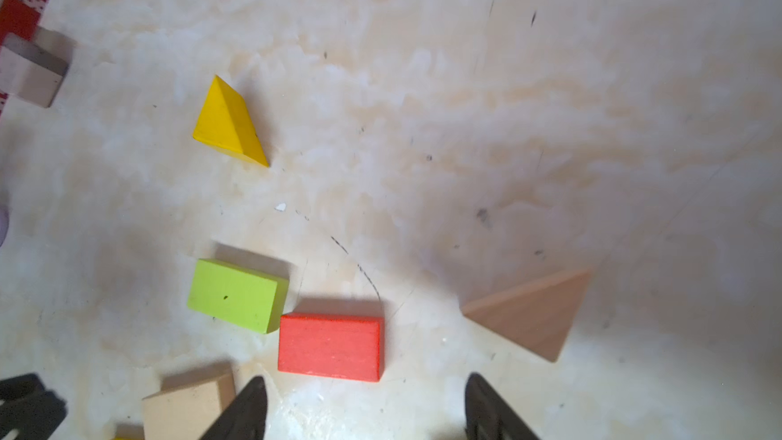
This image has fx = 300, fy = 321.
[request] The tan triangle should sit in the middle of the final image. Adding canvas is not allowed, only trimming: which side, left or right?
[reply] left
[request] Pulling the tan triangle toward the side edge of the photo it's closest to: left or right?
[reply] right
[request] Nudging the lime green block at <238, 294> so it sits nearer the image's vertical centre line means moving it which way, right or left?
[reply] right
